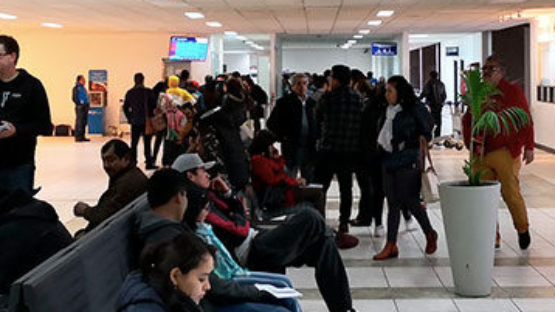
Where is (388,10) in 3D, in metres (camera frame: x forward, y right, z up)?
(21.21, 2.19, 2.87)

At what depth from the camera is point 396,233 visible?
9.38 meters

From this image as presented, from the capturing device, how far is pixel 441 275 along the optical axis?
8560 mm

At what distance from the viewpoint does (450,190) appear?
771 cm

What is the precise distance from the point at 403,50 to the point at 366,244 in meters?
21.9

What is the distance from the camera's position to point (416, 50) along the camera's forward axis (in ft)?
166

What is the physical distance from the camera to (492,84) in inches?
335

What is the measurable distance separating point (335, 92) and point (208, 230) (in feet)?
15.6

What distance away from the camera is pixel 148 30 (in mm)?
27994

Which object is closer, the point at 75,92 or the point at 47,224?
the point at 47,224

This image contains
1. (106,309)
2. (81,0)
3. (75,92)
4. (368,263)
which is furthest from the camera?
(75,92)

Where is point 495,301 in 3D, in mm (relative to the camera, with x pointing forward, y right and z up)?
(7554, 1547, -1034)

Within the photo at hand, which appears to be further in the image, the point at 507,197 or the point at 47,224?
the point at 507,197

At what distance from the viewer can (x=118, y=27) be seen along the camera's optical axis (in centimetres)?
2627

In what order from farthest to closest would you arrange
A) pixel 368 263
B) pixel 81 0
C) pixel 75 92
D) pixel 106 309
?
pixel 75 92 > pixel 81 0 > pixel 368 263 > pixel 106 309

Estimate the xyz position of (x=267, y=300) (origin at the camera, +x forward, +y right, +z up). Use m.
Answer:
(4.87, -0.05, -0.65)

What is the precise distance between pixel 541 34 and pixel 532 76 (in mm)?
1723

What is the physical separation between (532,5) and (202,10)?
6175mm

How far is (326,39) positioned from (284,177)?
3256cm

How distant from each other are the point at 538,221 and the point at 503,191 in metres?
2.50

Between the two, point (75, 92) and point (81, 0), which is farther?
point (75, 92)

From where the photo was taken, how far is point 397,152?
30.8ft

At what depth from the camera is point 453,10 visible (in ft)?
68.2
